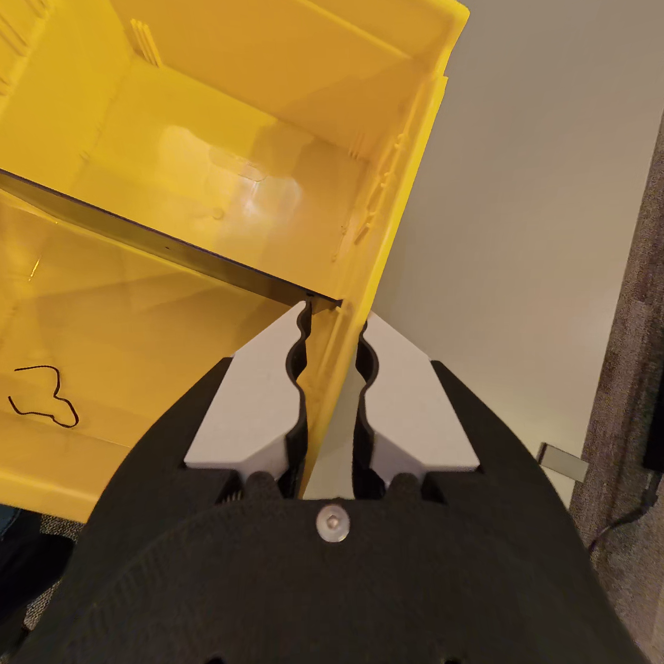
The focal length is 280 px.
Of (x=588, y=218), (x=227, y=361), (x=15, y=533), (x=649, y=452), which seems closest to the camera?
(x=227, y=361)

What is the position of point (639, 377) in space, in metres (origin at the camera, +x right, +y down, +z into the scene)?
(1.191, 0.175, 1.079)

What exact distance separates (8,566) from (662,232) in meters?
1.971

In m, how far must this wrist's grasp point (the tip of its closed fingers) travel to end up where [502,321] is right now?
0.168

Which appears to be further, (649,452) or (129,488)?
(649,452)

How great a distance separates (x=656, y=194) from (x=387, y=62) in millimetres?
1648

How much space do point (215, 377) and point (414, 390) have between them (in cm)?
6.1

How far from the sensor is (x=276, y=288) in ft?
0.519

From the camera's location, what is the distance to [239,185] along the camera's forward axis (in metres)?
0.202

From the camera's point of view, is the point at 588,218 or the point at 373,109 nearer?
the point at 373,109

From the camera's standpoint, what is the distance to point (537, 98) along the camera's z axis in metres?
0.251

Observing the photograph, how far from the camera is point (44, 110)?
16.0 centimetres

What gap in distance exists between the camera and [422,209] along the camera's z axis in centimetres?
23.1

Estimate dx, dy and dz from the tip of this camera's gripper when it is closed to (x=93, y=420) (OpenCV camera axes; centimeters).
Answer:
(-15.9, 7.3, 3.2)

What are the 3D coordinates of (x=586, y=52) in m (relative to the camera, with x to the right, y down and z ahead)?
(0.237, -0.261, 0.260)

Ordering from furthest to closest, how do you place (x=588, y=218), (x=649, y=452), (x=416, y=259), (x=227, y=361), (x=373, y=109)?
(x=649, y=452), (x=588, y=218), (x=416, y=259), (x=373, y=109), (x=227, y=361)

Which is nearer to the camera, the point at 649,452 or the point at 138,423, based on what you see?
the point at 138,423

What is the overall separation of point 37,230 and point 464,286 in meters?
0.305

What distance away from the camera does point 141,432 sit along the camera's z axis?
19.0cm

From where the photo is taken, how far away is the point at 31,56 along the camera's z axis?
146 mm

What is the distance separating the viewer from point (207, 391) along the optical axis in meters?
0.081

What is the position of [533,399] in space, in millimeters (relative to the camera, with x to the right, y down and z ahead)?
(172, 58, 238)

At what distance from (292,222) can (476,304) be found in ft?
0.541

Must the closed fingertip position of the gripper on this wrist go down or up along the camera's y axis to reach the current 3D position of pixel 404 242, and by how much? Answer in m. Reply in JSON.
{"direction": "up", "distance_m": 0.059}

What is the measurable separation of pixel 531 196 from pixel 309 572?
313mm

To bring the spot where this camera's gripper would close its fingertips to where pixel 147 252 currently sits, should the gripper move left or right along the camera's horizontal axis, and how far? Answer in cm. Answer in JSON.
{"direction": "left", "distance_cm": 12.4}

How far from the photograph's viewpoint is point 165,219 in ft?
0.635
